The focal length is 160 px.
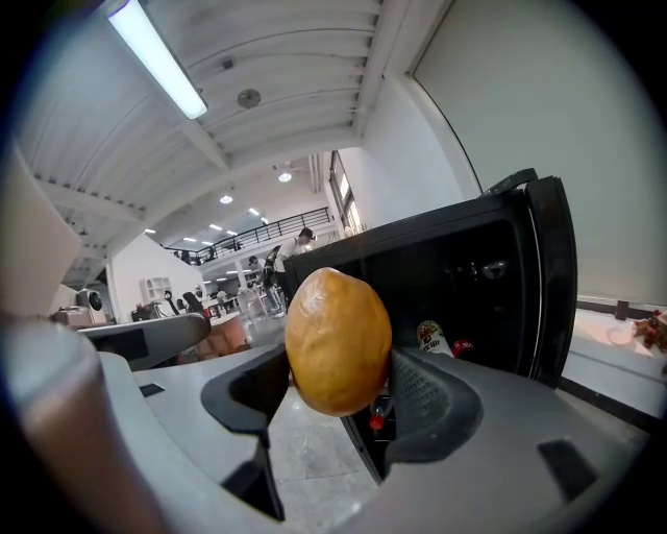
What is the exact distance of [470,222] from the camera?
0.162m

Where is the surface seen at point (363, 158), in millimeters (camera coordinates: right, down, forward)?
(456, -1850, 2281)

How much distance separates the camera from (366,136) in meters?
1.893

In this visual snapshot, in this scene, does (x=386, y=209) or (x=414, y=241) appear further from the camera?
(x=386, y=209)

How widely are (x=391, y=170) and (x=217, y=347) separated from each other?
3085 mm

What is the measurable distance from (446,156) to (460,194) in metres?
0.310

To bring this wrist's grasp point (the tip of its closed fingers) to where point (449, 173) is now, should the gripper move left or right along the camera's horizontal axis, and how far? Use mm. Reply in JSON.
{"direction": "right", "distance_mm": 873}

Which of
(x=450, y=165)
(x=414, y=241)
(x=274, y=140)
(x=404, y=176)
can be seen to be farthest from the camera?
(x=274, y=140)

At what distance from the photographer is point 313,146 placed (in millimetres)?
1949

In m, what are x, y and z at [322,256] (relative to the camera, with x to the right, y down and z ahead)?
(-0.020, -0.021, 0.243)

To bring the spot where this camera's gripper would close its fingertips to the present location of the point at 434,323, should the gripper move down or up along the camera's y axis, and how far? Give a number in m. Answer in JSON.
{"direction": "down", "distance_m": 0.118}

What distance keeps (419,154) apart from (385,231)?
5.063 feet

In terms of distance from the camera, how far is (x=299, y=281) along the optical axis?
26.3 centimetres

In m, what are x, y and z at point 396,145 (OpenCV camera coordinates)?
(0.661, -1.348, 1.394)

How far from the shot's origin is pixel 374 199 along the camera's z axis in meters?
2.463

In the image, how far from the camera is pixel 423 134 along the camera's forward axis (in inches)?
39.07

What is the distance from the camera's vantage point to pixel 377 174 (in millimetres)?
2055

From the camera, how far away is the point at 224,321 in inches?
65.58

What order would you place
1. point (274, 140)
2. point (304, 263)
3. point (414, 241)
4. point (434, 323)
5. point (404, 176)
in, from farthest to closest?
point (274, 140), point (404, 176), point (434, 323), point (304, 263), point (414, 241)

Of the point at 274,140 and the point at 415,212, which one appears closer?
the point at 415,212

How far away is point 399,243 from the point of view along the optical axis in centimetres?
20.0

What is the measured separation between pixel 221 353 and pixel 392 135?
3278 millimetres

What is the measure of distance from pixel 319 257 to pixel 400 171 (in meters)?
1.838

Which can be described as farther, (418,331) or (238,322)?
(238,322)

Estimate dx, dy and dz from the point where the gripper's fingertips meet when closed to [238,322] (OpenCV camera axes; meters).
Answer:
(-1.371, 0.699, 1.860)

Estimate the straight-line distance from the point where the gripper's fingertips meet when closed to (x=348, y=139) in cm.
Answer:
278.8
